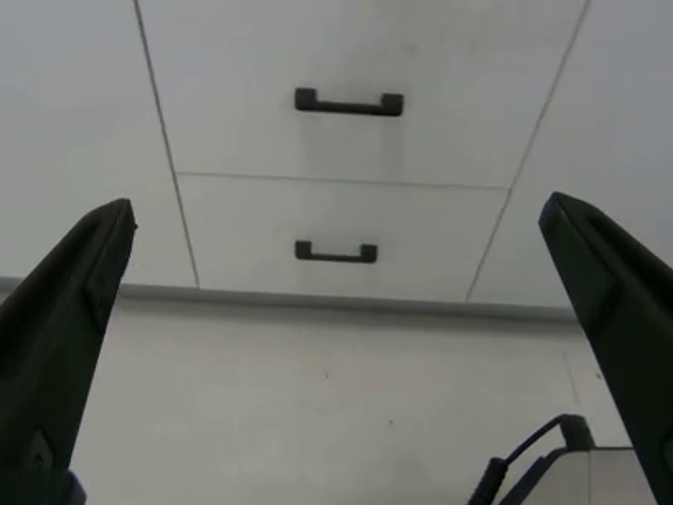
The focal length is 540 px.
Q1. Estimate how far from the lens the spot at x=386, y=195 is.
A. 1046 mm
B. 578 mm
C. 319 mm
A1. B

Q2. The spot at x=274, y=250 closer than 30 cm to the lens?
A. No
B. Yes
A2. A

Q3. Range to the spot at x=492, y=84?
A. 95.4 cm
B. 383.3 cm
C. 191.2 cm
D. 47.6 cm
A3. D

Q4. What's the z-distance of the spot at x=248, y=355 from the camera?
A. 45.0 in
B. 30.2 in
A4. B

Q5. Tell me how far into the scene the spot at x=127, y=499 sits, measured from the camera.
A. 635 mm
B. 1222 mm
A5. A

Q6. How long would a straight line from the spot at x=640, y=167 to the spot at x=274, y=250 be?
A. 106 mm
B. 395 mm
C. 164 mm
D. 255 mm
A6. B

